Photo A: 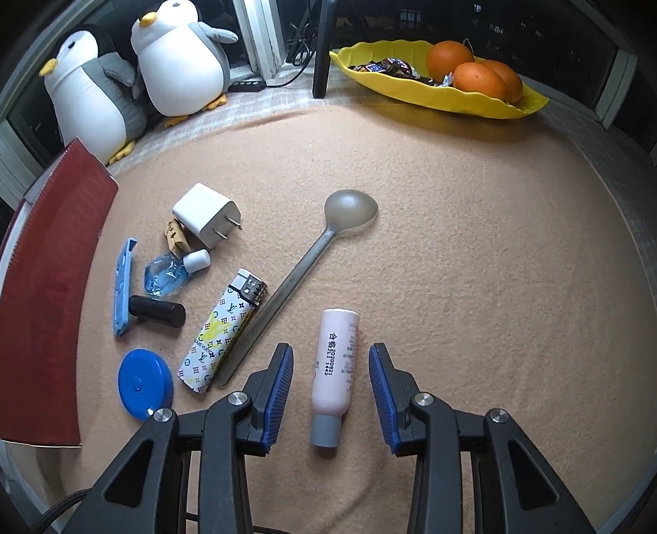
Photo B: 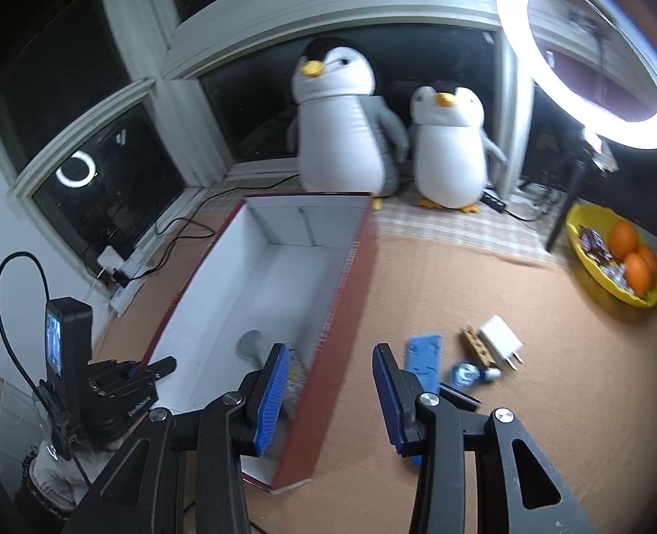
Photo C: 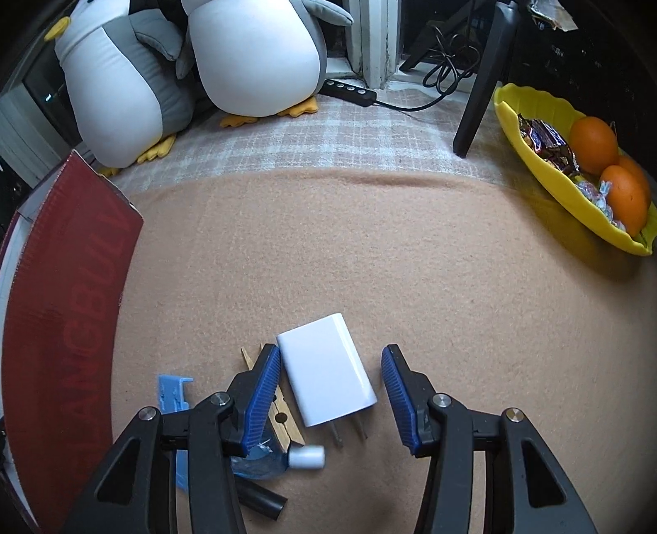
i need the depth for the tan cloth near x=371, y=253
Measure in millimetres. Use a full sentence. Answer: The camera is separated from the tan cloth near x=371, y=253 by 153 mm.
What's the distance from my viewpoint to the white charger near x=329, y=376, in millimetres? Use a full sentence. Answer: In camera coordinates, the white charger near x=329, y=376 has a depth of 108 mm.
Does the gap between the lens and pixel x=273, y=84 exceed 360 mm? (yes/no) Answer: No
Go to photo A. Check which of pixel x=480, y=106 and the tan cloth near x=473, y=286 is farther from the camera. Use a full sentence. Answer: Looking at pixel x=480, y=106 and the tan cloth near x=473, y=286, the one further back is pixel x=480, y=106.
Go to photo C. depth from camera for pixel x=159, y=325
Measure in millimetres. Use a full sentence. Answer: Looking through the camera, pixel x=159, y=325 is about 145 mm away.
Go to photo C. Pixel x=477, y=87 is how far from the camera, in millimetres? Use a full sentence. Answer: In camera coordinates, pixel x=477, y=87 has a depth of 140 mm.
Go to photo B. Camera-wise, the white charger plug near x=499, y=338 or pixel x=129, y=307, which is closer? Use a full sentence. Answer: Between the white charger plug near x=499, y=338 and pixel x=129, y=307, the one more in the foreground is the white charger plug near x=499, y=338.
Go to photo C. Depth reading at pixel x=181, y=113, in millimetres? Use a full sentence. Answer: The range from the camera to pixel x=181, y=113 is 215 mm.
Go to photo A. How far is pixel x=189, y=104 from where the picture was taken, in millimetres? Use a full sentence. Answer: The estimated depth of pixel x=189, y=104 from the camera is 268 mm.
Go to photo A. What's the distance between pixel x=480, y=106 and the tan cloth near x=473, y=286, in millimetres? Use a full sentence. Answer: Pixel x=480, y=106 and the tan cloth near x=473, y=286 are 191 mm apart.
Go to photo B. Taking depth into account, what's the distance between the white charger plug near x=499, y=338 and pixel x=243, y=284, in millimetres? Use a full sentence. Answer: The 3D distance between the white charger plug near x=499, y=338 and pixel x=243, y=284 comes to 349 mm.
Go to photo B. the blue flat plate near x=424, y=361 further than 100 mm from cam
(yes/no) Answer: Yes
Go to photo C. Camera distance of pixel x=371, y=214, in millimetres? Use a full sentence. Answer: Along the camera's viewing axis, pixel x=371, y=214 is 164 mm out.
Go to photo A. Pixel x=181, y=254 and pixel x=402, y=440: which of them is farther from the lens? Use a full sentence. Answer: Of pixel x=181, y=254 and pixel x=402, y=440, the more remote from the camera is pixel x=181, y=254.
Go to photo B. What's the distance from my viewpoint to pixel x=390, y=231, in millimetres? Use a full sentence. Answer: As far as I can tell, pixel x=390, y=231 is 387 mm from the camera.
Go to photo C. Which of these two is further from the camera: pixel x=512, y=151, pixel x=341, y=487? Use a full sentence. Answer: Measured from the camera, the farther of pixel x=512, y=151 and pixel x=341, y=487 is pixel x=512, y=151.
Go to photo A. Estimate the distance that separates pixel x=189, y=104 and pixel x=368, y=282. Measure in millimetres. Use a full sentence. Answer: The distance from pixel x=189, y=104 to pixel x=368, y=282 is 344 mm.
